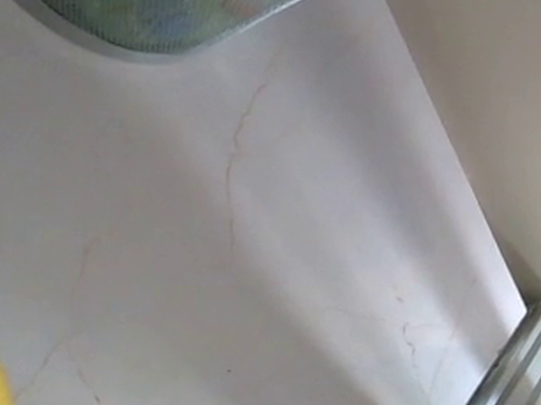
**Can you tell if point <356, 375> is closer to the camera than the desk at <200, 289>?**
no

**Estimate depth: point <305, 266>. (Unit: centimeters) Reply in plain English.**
Measured from the camera, point <305, 266> is 50.3 cm away.

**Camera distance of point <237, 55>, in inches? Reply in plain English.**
The camera is separated from point <237, 55> by 20.0 in.

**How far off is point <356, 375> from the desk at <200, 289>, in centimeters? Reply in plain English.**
Straight-line distance, the desk at <200, 289> to point <356, 375>: 14.8 cm.

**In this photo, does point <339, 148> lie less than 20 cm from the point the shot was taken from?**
no

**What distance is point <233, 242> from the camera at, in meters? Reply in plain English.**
Looking through the camera, point <233, 242> is about 0.461 m away.

